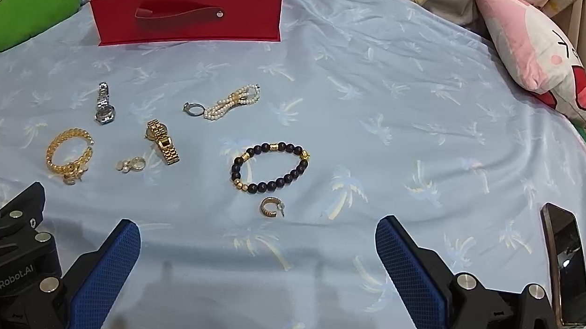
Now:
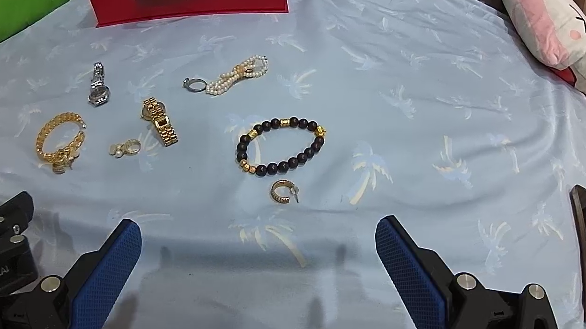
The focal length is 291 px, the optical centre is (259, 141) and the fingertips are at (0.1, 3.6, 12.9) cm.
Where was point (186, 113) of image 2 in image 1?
[185, 135]
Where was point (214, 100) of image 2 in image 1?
[211, 125]
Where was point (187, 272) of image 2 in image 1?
[184, 273]
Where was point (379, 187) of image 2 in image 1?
[354, 205]
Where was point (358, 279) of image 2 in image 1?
[335, 282]
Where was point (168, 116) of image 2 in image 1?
[170, 138]
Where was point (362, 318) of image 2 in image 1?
[339, 317]
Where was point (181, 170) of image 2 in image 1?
[181, 186]
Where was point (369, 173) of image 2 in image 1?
[347, 193]
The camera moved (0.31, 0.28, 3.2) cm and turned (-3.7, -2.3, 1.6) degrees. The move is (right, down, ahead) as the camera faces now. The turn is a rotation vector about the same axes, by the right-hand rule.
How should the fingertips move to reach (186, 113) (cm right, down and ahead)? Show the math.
Match in image 1: (185, 135)
Lens distortion: small
Without the rotation = (185, 135) rotated by (3.7, 2.3, -1.6) degrees = (197, 118)
Parallax in x = 197 − 186 = 11 px
Pixels from centre = 197 − 259 = -62 px
Depth = (focal length × move right − pixels from centre × move ahead) / parallax = (291 × 0.31 − (-62) × 3.2) / 11 = (90.21 − (-198.4)) / 11 = 288.61 / 11 = 26.2 cm
Right of the camera ≈ -6.8 cm
Down from the camera ≈ -2.6 cm
Offset = (right, down, depth) − fingertips = (-6.8, -2.6, 26.2) − (0.1, 3.6, 12.9) = (-6.9, -6.2, 13.3) cm
If I closed now, would that point be between the fingertips? no
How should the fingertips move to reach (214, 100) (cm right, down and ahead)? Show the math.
Match in image 1: (211, 125)
Lens distortion: small
Without the rotation = (211, 125) rotated by (3.7, 2.3, -1.6) degrees = (222, 107)
Parallax in x = 222 − 214 = 8 px, too small to triangulate
Depth ≈ 26.8 cm
Right of the camera = (x − centre x) × depth / focal length = (214 − 259) × 26.8 / 291 = -4.1 cm
Down from the camera = (y − centre y) × depth / focal length = (100 − 141) × 26.8 / 291 = -3.8 cm
Offset = (right, down, depth) − fingertips = (-4.1, -3.8, 26.8) − (0.1, 3.6, 12.9) = (-4.2, -7.4, 13.9) cm
If I closed now, would that point be between the fingertips? no
